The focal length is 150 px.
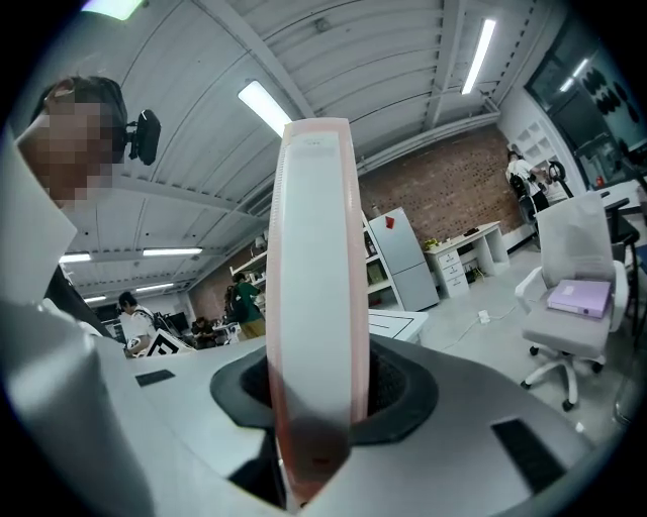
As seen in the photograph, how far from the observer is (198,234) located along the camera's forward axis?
2935 millimetres

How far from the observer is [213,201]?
2176 mm

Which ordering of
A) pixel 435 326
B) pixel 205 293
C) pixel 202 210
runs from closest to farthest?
pixel 435 326
pixel 202 210
pixel 205 293

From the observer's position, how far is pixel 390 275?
2120mm

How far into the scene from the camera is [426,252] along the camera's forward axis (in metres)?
2.386

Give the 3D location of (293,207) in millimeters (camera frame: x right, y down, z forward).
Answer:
(-15, -23, 70)

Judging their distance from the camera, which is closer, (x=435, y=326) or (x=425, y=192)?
(x=435, y=326)

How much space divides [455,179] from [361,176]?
6.182ft

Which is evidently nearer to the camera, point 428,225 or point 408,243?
point 408,243

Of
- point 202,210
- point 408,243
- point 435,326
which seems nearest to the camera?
point 435,326

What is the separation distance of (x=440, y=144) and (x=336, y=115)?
7.486 feet

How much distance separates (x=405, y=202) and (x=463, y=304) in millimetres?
1983

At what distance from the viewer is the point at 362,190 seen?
286.7 centimetres

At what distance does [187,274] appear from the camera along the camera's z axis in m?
4.411

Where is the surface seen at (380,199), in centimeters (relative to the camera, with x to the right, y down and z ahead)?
(109.5, -110.3, 275.5)

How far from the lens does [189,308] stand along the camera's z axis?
4.807 metres

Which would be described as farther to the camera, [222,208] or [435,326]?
[222,208]

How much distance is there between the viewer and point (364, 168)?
2548 mm

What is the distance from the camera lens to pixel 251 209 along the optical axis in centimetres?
273.2

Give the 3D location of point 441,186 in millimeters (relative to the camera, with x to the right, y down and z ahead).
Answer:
(2223, -1331, 2326)

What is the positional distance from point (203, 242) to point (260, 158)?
9.106 feet

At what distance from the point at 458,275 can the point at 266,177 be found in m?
3.488

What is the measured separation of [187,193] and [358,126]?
284.0 centimetres
